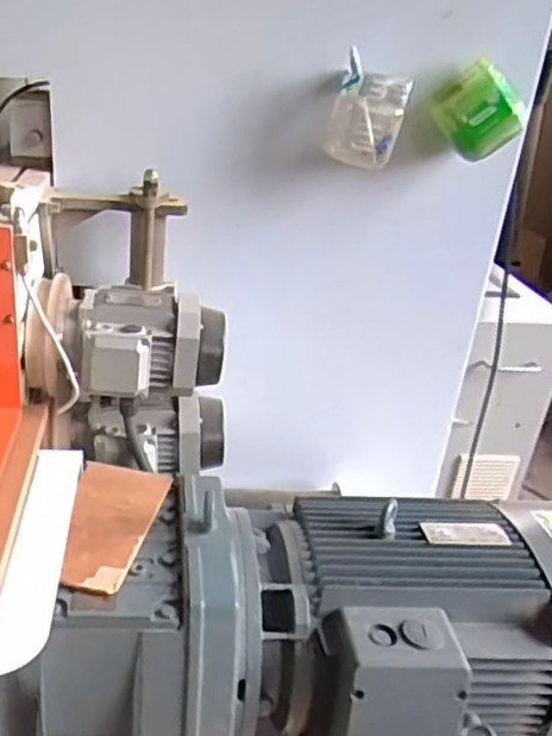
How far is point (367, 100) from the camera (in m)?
0.868
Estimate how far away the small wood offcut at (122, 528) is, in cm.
73.4
